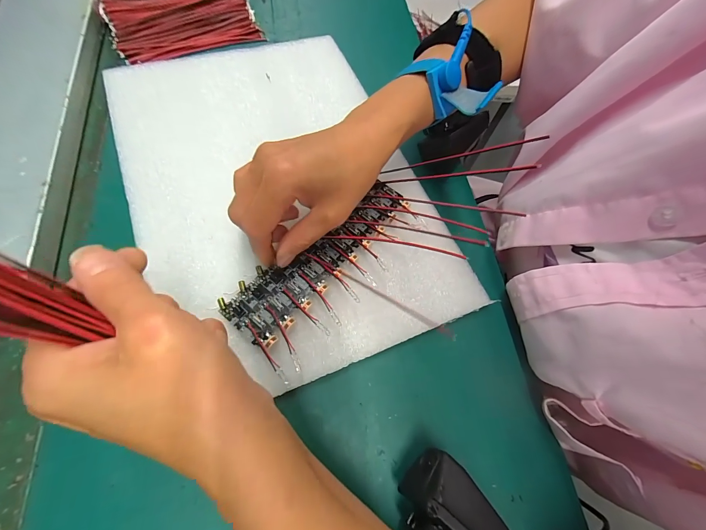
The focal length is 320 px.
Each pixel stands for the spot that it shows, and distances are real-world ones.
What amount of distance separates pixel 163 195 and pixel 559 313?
27.8 centimetres

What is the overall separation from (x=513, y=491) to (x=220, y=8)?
1.596 ft

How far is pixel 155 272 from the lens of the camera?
0.217 m

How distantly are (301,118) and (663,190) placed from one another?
0.256 meters

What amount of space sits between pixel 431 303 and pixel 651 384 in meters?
0.117

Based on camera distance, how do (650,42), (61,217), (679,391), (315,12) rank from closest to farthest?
1. (679,391)
2. (650,42)
3. (61,217)
4. (315,12)

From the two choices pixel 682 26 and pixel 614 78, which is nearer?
pixel 682 26

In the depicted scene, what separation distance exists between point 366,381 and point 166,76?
31.9cm

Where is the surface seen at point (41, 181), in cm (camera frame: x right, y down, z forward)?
(-22.1, -5.9, 22.8)

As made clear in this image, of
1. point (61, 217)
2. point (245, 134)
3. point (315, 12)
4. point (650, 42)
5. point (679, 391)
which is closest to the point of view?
point (679, 391)

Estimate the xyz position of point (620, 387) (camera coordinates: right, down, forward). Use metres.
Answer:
(0.130, 0.059, 0.157)

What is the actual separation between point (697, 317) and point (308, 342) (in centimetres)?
19.5

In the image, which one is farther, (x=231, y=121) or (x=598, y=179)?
(x=231, y=121)

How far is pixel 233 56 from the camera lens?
1.020ft

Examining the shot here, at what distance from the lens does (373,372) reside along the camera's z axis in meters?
0.214

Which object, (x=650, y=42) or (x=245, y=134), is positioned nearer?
(x=650, y=42)

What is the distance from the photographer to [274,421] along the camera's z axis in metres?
0.121

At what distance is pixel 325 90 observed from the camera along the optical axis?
304 mm

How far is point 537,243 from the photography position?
213 mm

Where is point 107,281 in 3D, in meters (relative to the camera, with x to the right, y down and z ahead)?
(-0.095, 0.006, 0.124)

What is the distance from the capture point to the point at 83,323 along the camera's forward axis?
118 mm

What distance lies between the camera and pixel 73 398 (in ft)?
0.332

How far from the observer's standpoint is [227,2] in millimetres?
335
